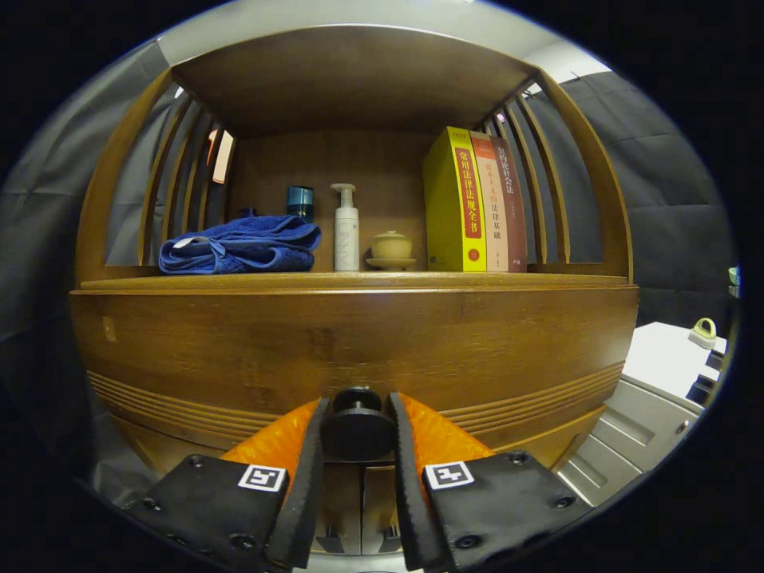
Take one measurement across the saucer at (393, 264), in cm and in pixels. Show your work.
Physical size ≈ 8.7 cm
Edge pixels: (368, 264), (412, 264)
Apparent size = 412 − 368 = 44 px
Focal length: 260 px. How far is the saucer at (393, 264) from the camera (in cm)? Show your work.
Distance = focal length × physical size ÷ apparent size = 260 × 8.7 ÷ 44 = 51.4 cm
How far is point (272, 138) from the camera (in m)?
0.509
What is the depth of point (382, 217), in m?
0.558
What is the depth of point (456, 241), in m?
0.404
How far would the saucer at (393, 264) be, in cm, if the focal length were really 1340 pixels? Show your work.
Distance = focal length × physical size ÷ apparent size = 1340 × 8.7 ÷ 44 = 265.0 cm
